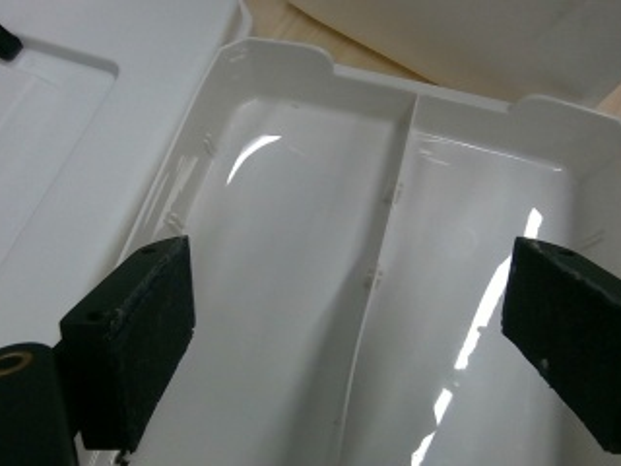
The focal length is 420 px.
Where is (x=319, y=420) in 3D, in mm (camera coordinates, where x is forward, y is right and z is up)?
(156, 3, -69)

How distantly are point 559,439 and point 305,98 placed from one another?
6.87 inches

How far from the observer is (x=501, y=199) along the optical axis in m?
0.186

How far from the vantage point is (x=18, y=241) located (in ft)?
0.491

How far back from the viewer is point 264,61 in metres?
0.186

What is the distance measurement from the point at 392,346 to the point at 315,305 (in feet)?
0.113

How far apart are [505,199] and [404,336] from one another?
0.078 metres

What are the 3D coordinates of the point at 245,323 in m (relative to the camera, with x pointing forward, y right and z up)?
(0.168, -0.026, -0.036)

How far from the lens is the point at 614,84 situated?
0.155 metres

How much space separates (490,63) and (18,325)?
0.202 metres

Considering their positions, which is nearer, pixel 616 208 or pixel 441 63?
pixel 616 208

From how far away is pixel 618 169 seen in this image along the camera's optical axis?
17.4cm

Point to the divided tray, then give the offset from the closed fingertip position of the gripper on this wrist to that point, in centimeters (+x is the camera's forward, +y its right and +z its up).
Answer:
(387, 292), offset (5.9, 2.1, -1.7)

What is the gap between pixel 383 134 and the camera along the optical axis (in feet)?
0.647

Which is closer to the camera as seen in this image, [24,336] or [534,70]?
[24,336]

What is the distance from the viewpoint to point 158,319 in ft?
0.263

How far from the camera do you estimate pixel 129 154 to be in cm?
16.1

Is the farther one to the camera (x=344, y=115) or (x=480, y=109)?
(x=344, y=115)
